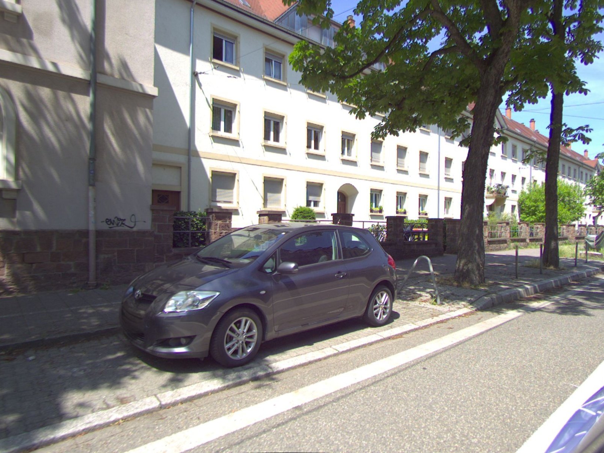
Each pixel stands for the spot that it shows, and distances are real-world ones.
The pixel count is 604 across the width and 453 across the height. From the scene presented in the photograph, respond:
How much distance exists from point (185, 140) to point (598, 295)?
545 inches

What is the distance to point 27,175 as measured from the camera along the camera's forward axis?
260 inches

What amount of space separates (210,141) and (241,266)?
1246 centimetres

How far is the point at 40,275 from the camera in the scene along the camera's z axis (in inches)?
265

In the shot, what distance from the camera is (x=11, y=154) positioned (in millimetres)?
6425

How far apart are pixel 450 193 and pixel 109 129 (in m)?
26.7

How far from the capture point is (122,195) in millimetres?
7728

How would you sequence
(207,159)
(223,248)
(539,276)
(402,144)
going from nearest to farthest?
1. (223,248)
2. (539,276)
3. (207,159)
4. (402,144)

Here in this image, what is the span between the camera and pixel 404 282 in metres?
8.38

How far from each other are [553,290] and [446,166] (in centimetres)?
2115

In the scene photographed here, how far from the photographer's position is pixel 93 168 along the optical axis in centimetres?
724

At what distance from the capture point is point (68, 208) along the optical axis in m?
7.07

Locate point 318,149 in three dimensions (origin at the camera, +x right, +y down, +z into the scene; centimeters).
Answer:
(89, -400, 2014)

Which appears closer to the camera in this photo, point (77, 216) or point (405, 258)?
point (77, 216)

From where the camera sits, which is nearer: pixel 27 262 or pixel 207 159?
pixel 27 262

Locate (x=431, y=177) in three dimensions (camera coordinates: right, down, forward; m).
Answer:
(9.37, -3.38, 27.48)

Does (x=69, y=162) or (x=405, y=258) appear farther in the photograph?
(x=405, y=258)

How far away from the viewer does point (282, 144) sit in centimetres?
1831

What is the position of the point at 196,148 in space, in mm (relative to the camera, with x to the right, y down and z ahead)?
(-4327, -3106, 15240)

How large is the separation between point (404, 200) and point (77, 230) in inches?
854

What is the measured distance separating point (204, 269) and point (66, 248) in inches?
174

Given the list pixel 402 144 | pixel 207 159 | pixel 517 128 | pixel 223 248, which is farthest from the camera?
pixel 517 128

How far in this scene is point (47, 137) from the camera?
22.3 ft
